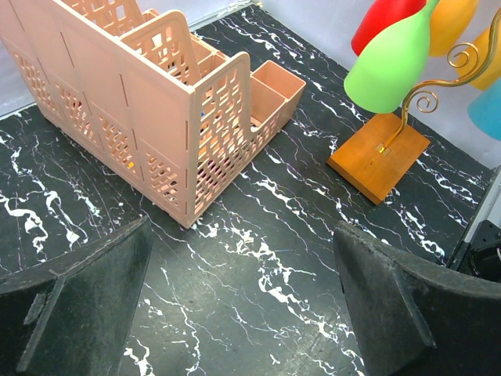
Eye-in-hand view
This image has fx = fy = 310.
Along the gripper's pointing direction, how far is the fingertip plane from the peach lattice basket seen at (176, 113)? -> ~13.7 centimetres
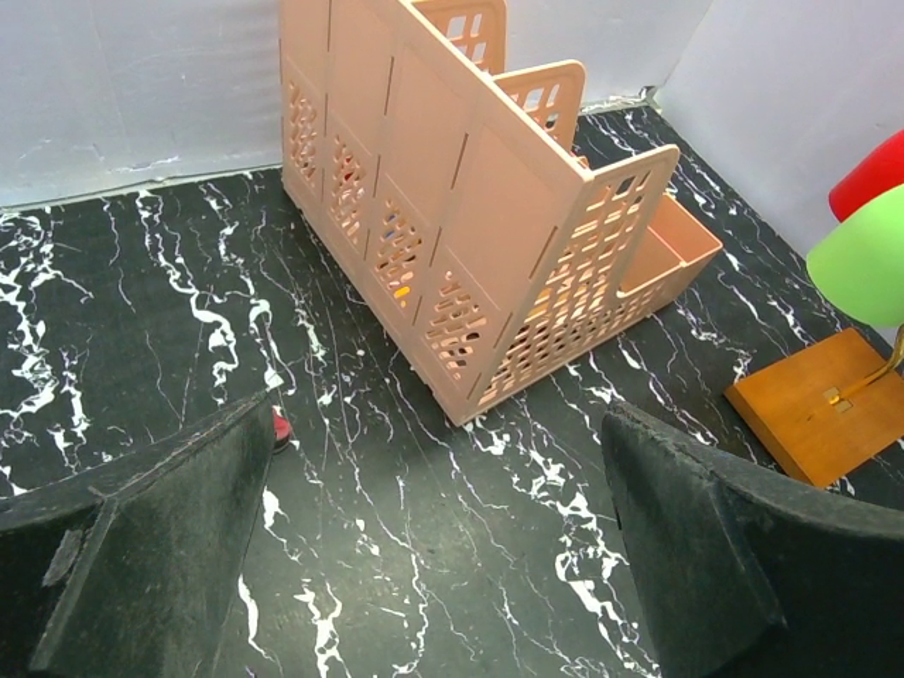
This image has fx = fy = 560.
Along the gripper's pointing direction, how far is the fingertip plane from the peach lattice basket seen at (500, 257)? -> ~17.1 centimetres
